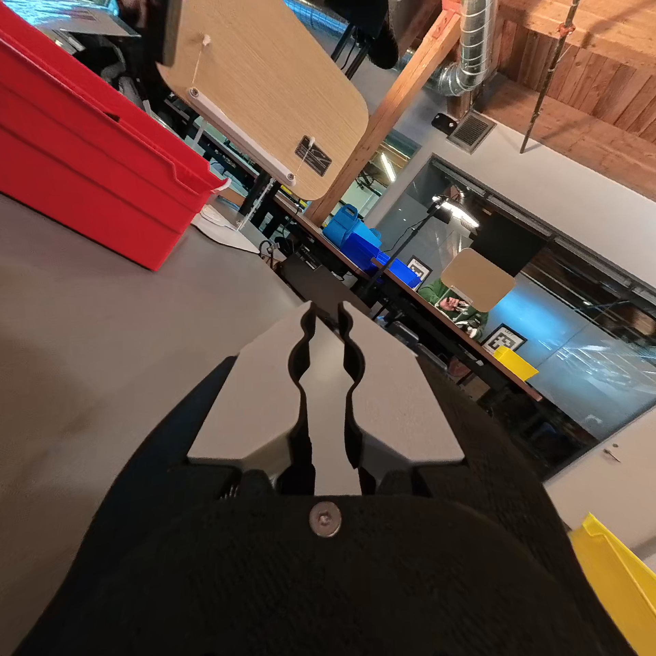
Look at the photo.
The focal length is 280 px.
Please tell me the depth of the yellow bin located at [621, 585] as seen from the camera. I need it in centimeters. about 17.4 cm
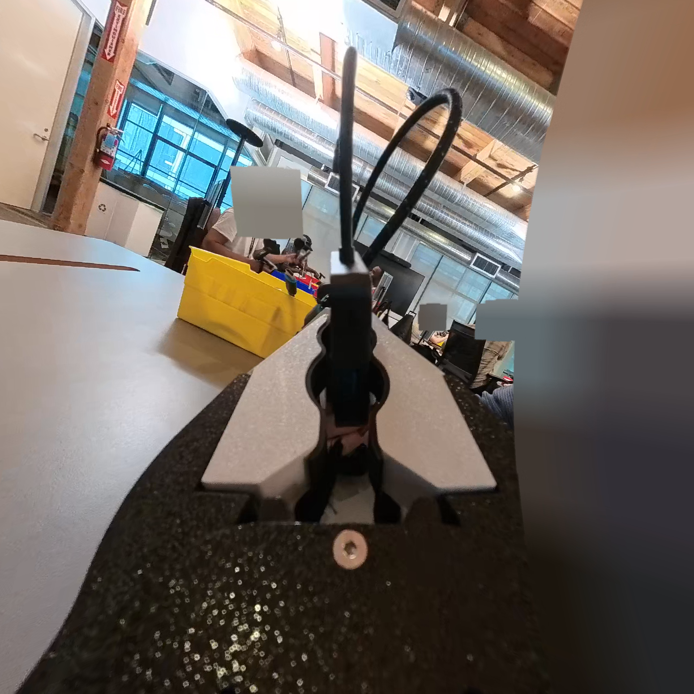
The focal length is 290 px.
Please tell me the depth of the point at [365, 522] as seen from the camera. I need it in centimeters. about 20.9 cm
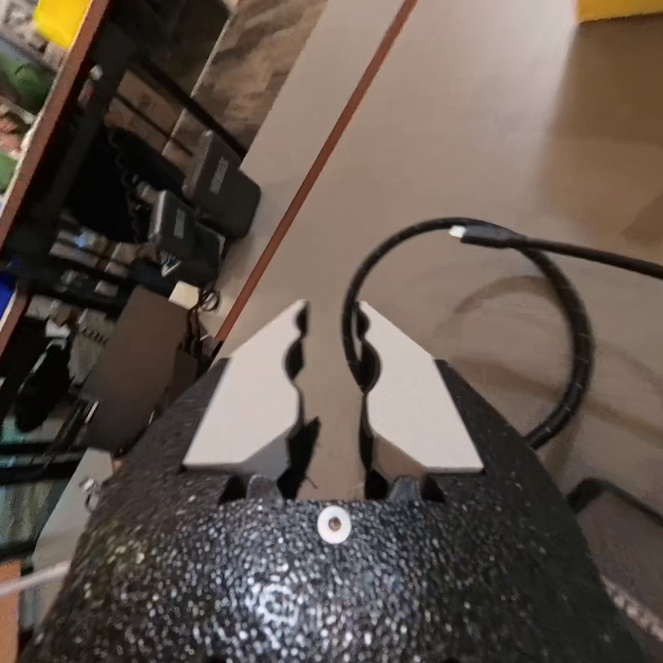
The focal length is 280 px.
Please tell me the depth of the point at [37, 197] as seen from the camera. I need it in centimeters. about 106.8 cm
